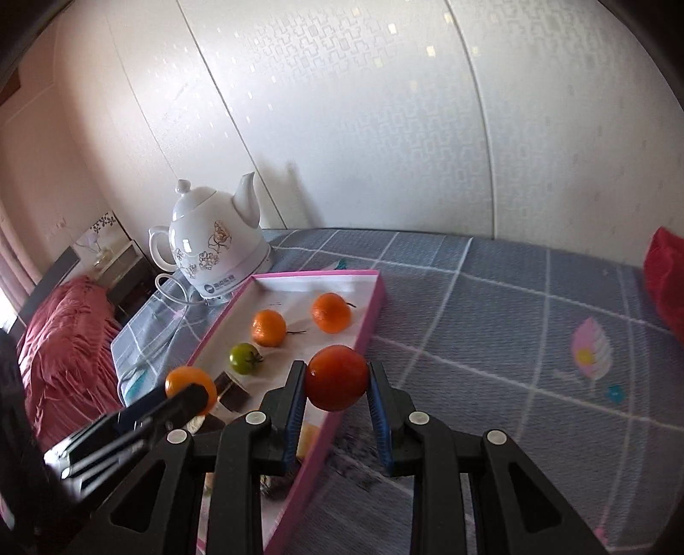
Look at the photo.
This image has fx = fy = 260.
[request] Estimate how far from the lens the spot at <216, 397> is. [metres] Digits only.
[reply] 0.160
[request] Range to the spot at <166, 196>? [metres] Digits only.
[reply] 0.747
[request] I want to know how far the spot at <163, 396> is from the camera. [metres] Digits only.
[reply] 0.150
[request] What's the depth to the spot at <469, 327>? [metres] Digits only.
[reply] 0.213
[request] Ranking the spot at <538, 272> and the spot at <380, 172> by distance from the camera, which comes out farther?
[reply] spot at <380, 172>
